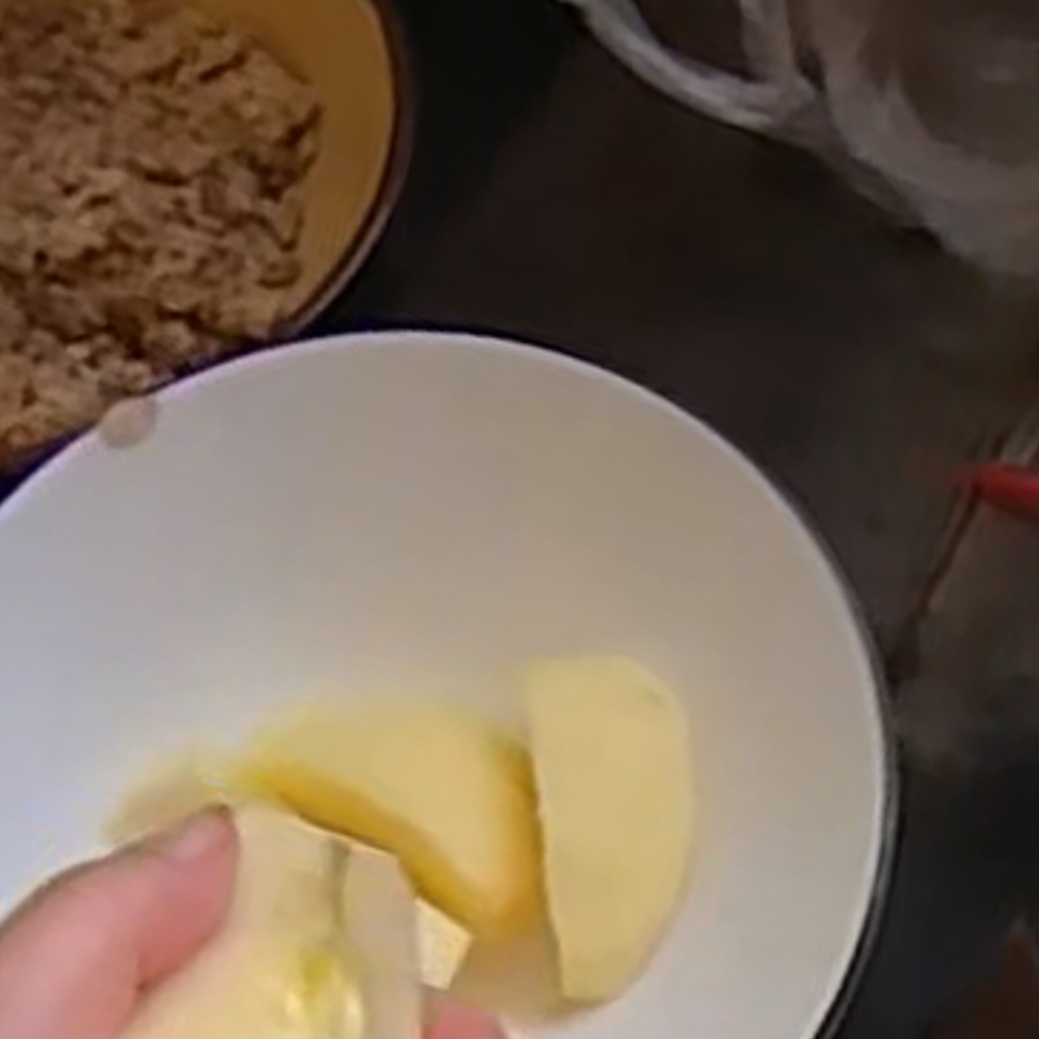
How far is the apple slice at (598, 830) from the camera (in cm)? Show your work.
Edges: (573, 656), (613, 998)
Actual span ≈ 7.0 cm
Span in the image = √((613 - 573)² + (998 - 656)²) = 344 px
Focal length ≈ 2020 px
Distance from the camera = focal length × actual span / span in the image = 2020 × 7.0 / 344 = 41.1 cm
